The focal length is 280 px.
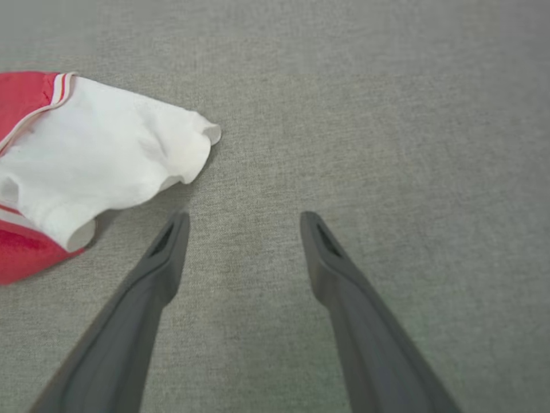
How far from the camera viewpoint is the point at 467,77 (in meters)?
0.173

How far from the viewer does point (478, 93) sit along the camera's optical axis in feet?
0.552

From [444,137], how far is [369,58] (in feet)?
0.222

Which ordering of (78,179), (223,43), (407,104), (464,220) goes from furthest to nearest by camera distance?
(223,43), (407,104), (464,220), (78,179)

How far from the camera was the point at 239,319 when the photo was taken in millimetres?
136

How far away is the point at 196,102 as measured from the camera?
17.3 centimetres

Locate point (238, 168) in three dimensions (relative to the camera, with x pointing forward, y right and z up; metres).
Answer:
(0.158, -0.021, 0.022)

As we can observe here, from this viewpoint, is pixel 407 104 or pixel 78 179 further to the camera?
pixel 407 104

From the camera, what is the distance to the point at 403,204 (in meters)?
0.149

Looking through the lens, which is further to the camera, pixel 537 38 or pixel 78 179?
pixel 537 38

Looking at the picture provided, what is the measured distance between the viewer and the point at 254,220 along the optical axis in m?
0.149

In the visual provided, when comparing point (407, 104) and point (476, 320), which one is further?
point (407, 104)

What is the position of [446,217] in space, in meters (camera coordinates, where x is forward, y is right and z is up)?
(0.146, 0.083, -0.005)

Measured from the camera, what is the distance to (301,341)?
133 millimetres

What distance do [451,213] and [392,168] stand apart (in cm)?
3.5

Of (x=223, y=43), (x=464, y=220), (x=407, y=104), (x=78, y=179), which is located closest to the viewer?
(x=78, y=179)

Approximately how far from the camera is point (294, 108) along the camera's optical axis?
169mm

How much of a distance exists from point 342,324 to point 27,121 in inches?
7.68

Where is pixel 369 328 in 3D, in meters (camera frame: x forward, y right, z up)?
(0.070, 0.022, -0.029)

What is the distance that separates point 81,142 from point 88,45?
0.401ft

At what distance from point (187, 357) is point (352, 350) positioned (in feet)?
0.314

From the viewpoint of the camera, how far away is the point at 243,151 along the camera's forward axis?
161mm

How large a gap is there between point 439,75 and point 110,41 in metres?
0.233
